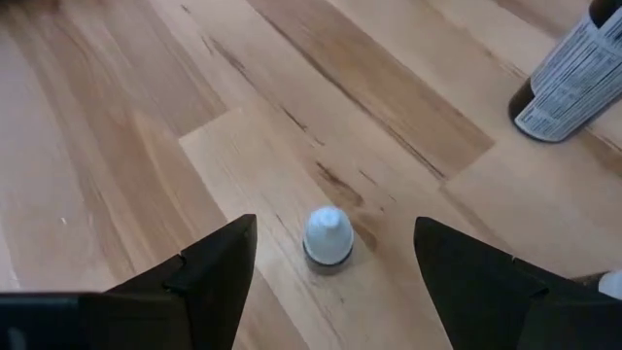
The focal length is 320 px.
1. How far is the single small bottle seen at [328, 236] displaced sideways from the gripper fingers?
Around 0.6 cm to the left.
